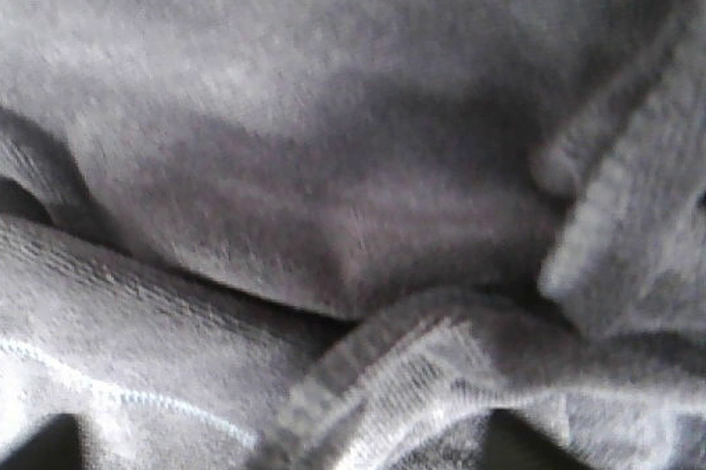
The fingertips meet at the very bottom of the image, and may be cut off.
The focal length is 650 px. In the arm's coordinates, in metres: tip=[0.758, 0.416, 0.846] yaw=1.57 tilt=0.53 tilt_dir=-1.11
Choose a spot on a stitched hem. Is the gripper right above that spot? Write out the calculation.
Stitched hem: at (349, 409)
Spot straight below the gripper: (360, 337)
Error right in the picture: about 0.011 m
Error up in the picture: about 0.016 m, ignoring height (the point only appears below the landing spot because of the viewpoint)
Picture right, in the arm's axes = (cos(yaw), sin(yaw)) = (cos(1.57), sin(1.57)) = (0.001, 1.000)
Picture up, in the arm's axes = (-sin(yaw), cos(yaw)) = (-1.000, 0.001)
Move = error right * picture right + error up * picture up = 0.011 * (0.001, 1.000) + 0.016 * (-1.000, 0.001) = (-0.016, 0.011) m
Target = tip + move = (0.758, 0.416) + (-0.016, 0.011) = (0.742, 0.427) m
Distance to move = sqrt((-0.016)^2 + 0.011^2) = 0.019 m
Lined up (within 0.02 m)? 0.019 < 0.02, so yes
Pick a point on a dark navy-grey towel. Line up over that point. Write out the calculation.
Dark navy-grey towel: at (296, 197)
Spot straight below the gripper: (360, 337)
Error right in the picture: about -0.020 m
Error up in the picture: about 0.029 m
Picture right, in the arm's axes = (cos(yaw), sin(yaw)) = (cos(1.57), sin(1.57)) = (0.001, 1.000)
Picture up, in the arm's axes = (-sin(yaw), cos(yaw)) = (-1.000, 0.001)
Move = error right * picture right + error up * picture up = -0.020 * (0.001, 1.000) + 0.029 * (-1.000, 0.001) = (-0.029, -0.020) m
Target = tip + move = (0.758, 0.416) + (-0.029, -0.020) = (0.729, 0.396) m
Distance to move = sqrt((-0.029)^2 + (-0.020)^2) = 0.035 m
Already lined up (within 0.02 m)? 0.035 >= 0.02, so no
